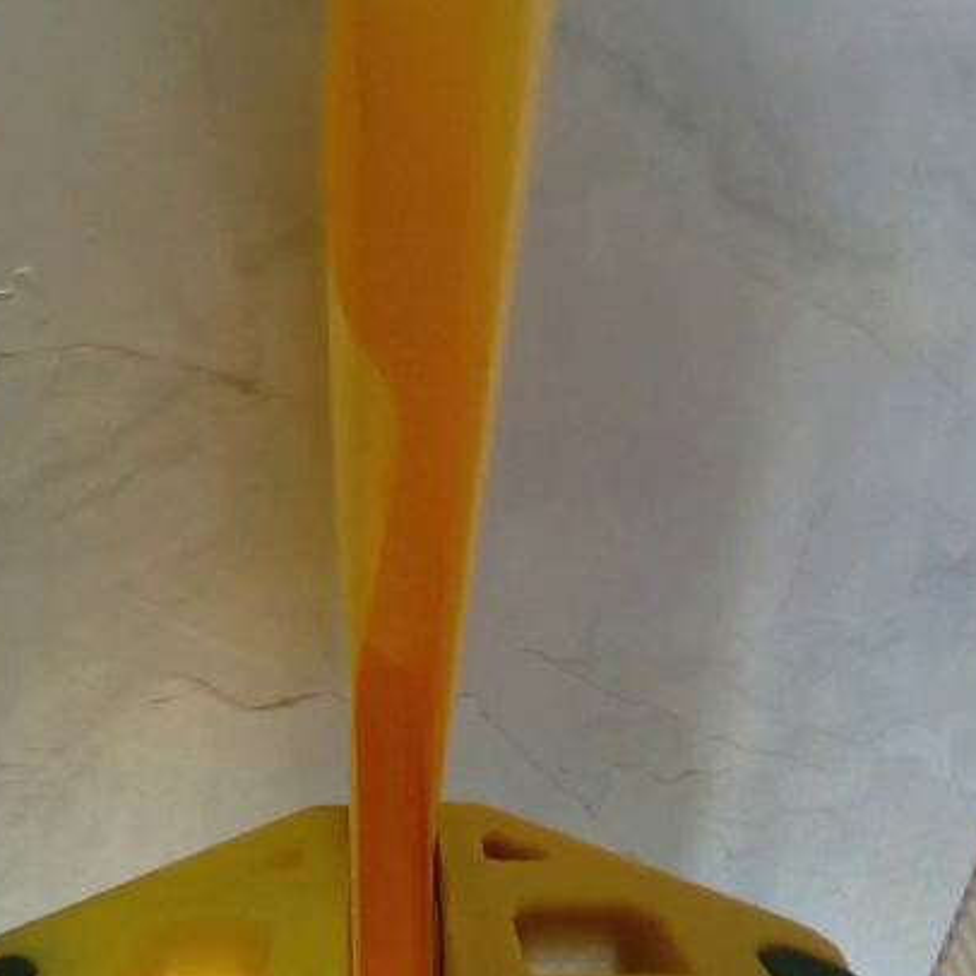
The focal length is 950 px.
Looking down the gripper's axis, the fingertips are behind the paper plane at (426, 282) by 3 inches.
